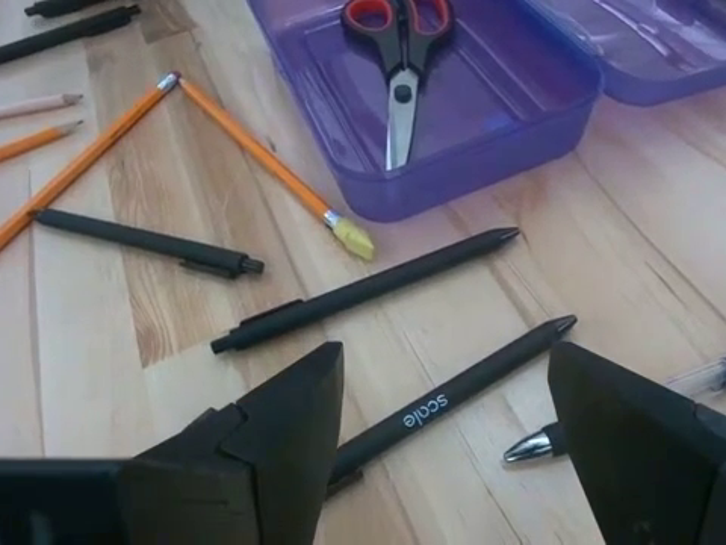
Please determine whether pixel 144,512 is closer to the camera than pixel 531,106. Yes.
Please determine whether pixel 404,383 is closer to the camera than pixel 226,182. Yes.
Please determine whether pixel 319,117 is closer to the camera than pixel 430,338. No.
Give the depth of pixel 247,44 relative to the camera. Give it in inches. No need to be exact. Approximately 14 inches.
